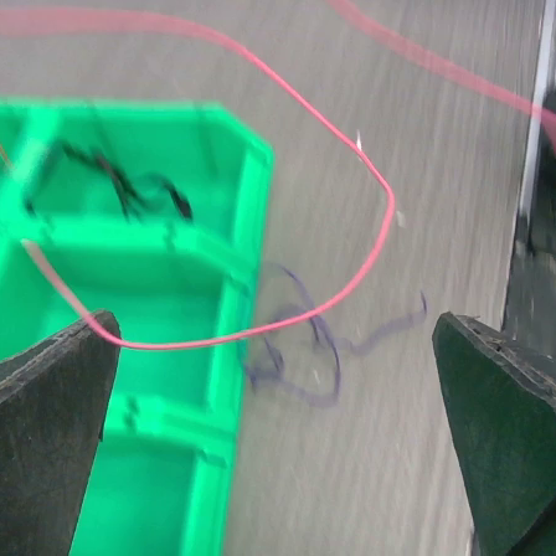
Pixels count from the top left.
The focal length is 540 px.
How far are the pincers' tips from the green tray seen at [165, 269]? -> 25.9 cm
